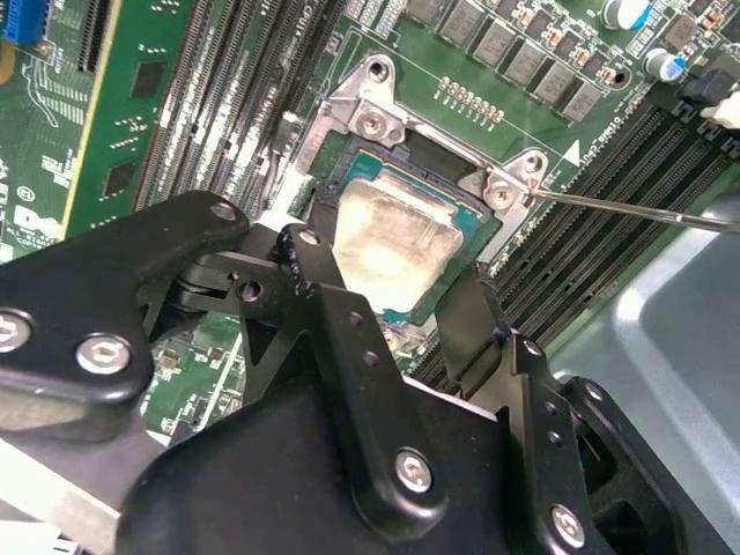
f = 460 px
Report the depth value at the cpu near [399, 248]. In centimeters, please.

15.0cm

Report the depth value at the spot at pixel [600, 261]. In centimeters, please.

16.3cm

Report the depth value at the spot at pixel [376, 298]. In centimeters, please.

15.9cm

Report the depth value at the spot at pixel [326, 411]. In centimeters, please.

7.2cm

